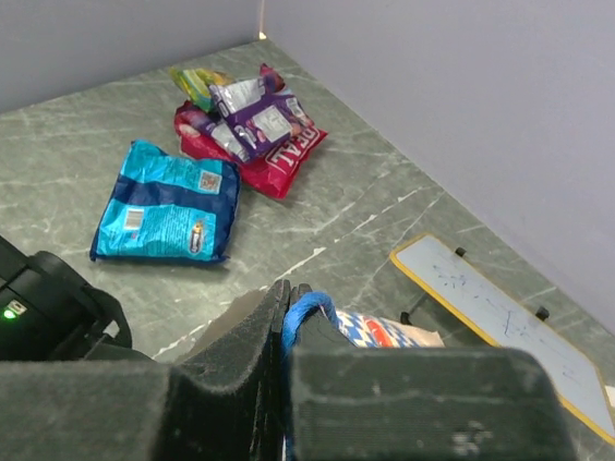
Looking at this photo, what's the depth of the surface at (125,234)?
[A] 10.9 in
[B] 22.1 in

B

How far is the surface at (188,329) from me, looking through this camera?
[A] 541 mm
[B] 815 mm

A

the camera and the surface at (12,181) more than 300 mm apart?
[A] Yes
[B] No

A

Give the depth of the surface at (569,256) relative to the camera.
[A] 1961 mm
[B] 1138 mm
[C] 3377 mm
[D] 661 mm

D

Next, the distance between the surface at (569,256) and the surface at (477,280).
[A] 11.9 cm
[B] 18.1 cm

B

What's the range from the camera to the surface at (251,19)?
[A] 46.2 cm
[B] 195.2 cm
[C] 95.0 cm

C

